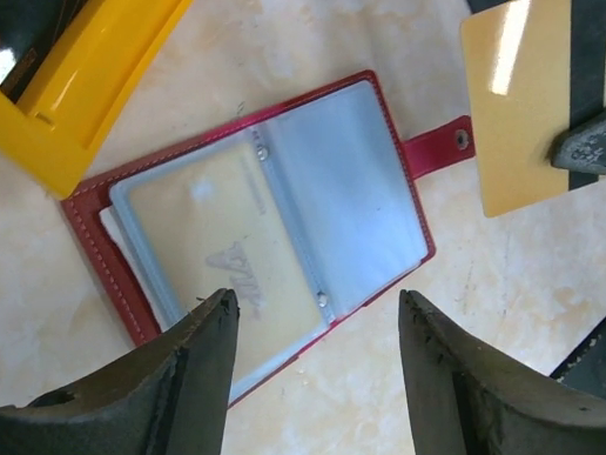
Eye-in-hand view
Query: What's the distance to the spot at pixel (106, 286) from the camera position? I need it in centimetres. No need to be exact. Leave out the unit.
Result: 18
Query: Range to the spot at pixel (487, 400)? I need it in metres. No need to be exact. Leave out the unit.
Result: 0.07
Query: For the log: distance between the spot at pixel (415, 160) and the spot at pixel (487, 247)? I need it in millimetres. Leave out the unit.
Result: 84
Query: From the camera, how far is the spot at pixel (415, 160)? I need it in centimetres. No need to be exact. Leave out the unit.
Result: 27
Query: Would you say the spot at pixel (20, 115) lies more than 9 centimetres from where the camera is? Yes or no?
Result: Yes
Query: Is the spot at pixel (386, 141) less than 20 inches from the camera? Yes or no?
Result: Yes
